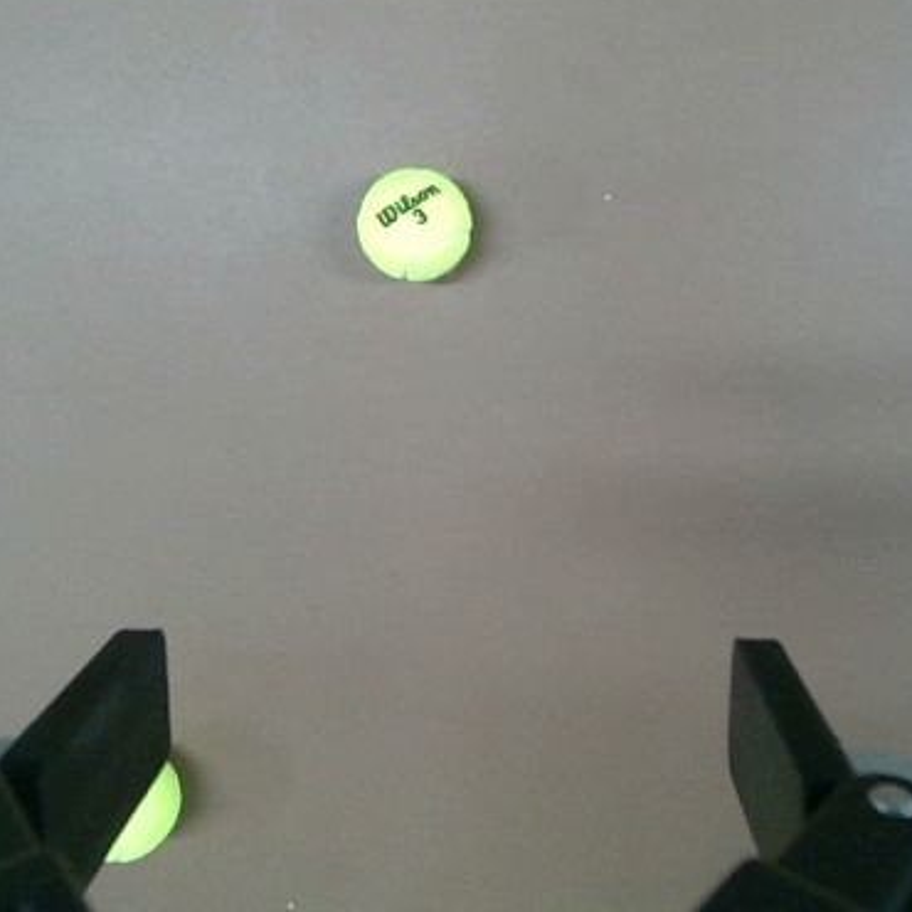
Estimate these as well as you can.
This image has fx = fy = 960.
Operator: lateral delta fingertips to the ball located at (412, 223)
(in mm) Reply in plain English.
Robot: About 47 millimetres left, I think.
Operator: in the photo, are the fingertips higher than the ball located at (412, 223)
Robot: No.
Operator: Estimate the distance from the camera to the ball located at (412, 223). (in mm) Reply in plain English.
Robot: Depth: 555 millimetres.
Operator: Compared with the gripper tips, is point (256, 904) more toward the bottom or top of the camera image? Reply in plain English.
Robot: Point (256, 904) is closer to the bottom edge than the gripper tips.
